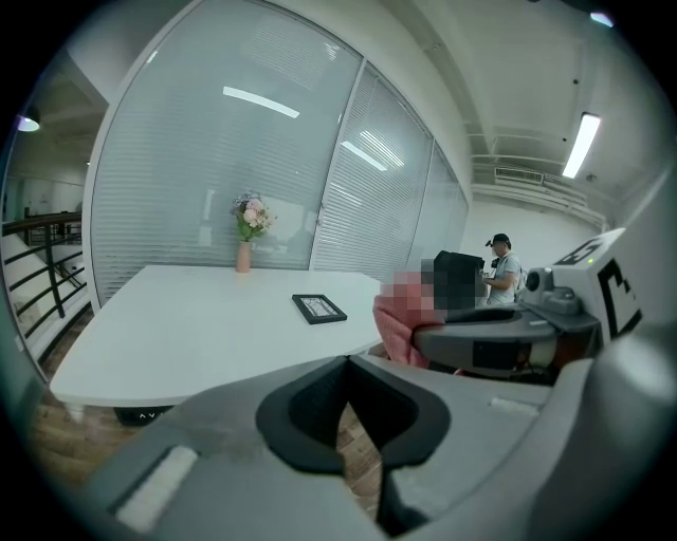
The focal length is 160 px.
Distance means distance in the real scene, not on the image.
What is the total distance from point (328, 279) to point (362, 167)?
0.715 m

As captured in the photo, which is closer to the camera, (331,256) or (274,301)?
(274,301)

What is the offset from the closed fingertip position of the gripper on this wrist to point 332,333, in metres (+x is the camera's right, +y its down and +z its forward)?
(-0.027, 0.092, 0.255)

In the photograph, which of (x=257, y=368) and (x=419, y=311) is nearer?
(x=419, y=311)

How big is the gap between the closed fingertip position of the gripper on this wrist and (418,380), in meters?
0.056

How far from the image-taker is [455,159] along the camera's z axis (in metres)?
1.705

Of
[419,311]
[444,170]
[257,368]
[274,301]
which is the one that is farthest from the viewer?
[444,170]

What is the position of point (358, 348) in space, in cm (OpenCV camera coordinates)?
(3.9, 17.0, 33.5)

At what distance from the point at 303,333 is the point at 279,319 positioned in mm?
71

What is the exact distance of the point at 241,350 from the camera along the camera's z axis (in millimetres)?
238

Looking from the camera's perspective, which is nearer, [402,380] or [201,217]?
[402,380]

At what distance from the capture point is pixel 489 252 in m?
2.476

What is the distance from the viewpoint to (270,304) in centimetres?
41.2

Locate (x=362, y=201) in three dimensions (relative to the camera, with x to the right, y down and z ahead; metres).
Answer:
(0.137, -0.453, 0.959)

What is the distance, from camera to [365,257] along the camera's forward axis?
1.129 m

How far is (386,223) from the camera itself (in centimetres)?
116.6

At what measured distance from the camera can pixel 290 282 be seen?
61.6 centimetres

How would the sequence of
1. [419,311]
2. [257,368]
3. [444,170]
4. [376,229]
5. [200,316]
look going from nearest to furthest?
1. [419,311]
2. [257,368]
3. [200,316]
4. [376,229]
5. [444,170]

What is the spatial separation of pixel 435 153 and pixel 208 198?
2.057 meters

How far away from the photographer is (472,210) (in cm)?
270.2

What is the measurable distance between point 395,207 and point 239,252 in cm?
111.3

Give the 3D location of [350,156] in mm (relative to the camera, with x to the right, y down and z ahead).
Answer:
(57, -669, 803)

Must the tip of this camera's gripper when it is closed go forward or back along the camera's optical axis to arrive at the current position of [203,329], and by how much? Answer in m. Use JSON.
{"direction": "forward", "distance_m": 0.135}

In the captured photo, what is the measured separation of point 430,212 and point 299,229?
1495mm

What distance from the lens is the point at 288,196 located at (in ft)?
2.273

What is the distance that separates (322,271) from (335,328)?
1.815 ft

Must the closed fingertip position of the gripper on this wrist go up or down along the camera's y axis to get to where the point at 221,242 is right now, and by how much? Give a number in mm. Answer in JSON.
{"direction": "up", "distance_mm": 180}
